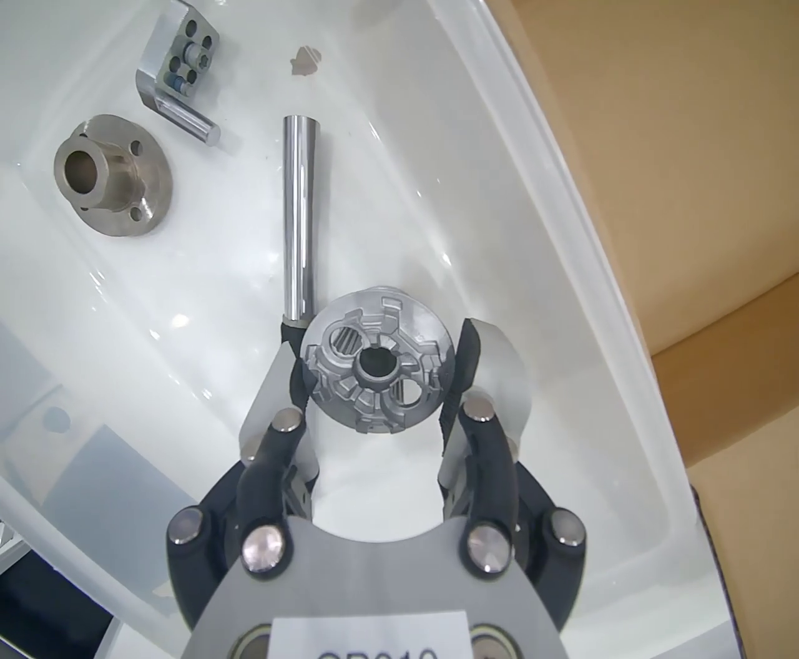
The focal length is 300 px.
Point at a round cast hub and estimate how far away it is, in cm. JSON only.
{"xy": [374, 375], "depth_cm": 11.0}
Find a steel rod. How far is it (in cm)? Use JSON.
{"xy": [301, 218], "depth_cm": 14.4}
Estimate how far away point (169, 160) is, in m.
0.15
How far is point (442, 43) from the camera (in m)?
0.13
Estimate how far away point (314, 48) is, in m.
0.13
